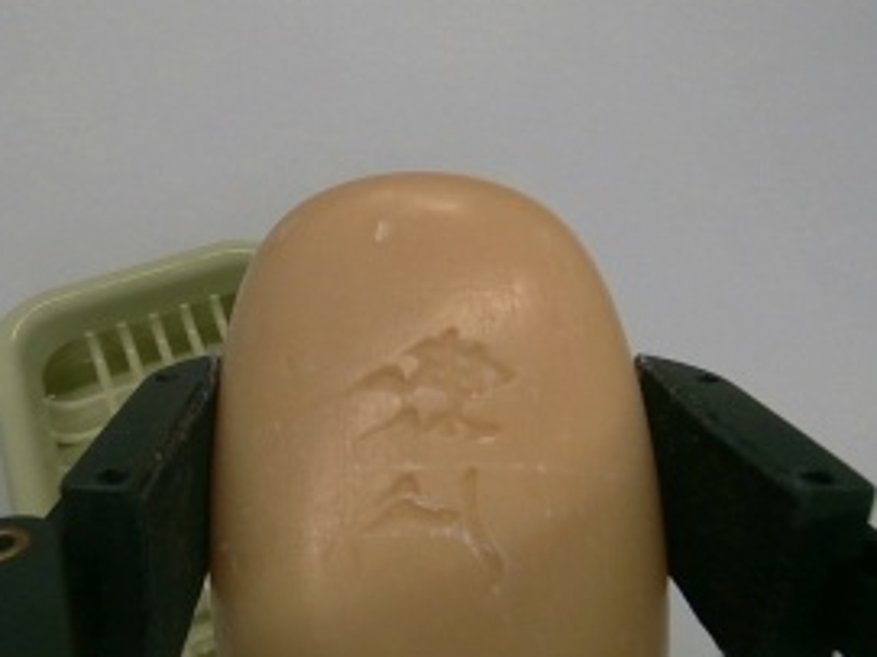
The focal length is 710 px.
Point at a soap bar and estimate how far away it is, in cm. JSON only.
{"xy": [441, 580], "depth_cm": 7.3}
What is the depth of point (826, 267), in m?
0.251
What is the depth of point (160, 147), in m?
0.256
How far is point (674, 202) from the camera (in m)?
0.261
